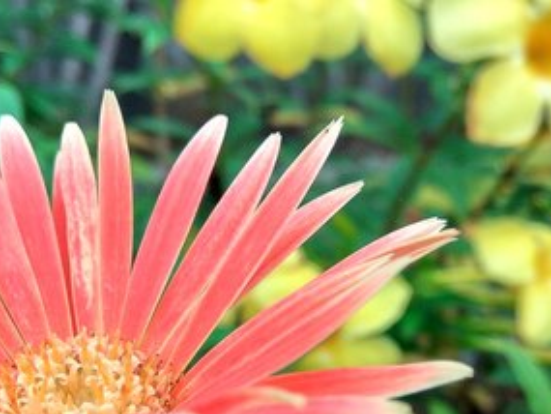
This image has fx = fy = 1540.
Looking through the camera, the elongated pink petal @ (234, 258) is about 177 mm away.
